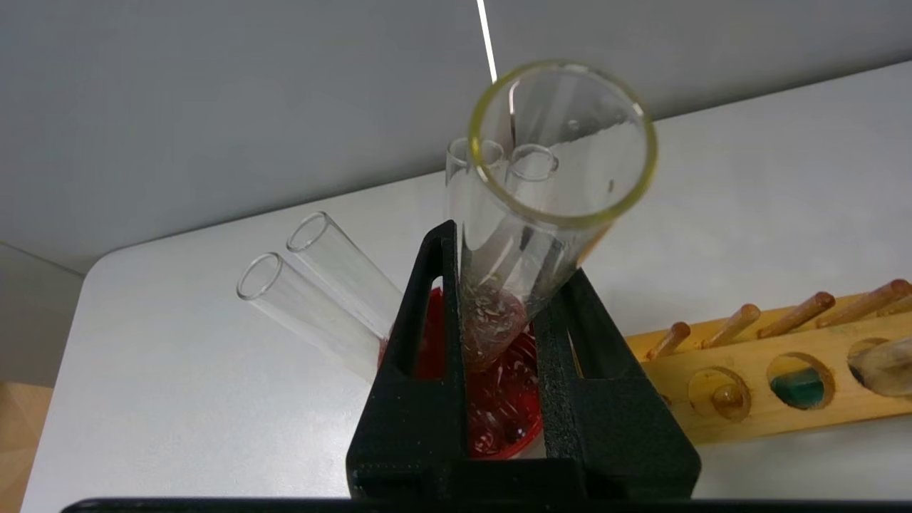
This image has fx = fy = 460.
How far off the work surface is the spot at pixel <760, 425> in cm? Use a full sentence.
Measured up from the work surface, the spot at pixel <760, 425> is at 8.7 cm.
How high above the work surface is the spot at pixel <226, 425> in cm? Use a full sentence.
Relative to the work surface, the height of the spot at pixel <226, 425> is 0.0 cm.
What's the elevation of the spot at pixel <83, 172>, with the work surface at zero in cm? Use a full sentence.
Relative to the work surface, the height of the spot at pixel <83, 172> is 9.0 cm.
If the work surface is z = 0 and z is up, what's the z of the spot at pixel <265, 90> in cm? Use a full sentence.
Measured up from the work surface, the spot at pixel <265, 90> is at 11.0 cm.
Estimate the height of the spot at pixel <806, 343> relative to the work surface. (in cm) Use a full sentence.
The spot at pixel <806, 343> is 8.9 cm above the work surface.
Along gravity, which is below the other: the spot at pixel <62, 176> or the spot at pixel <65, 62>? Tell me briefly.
The one that's lower is the spot at pixel <62, 176>.
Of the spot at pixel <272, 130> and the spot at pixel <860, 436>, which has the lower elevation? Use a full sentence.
Of the spot at pixel <272, 130> and the spot at pixel <860, 436>, the spot at pixel <860, 436> is lower.
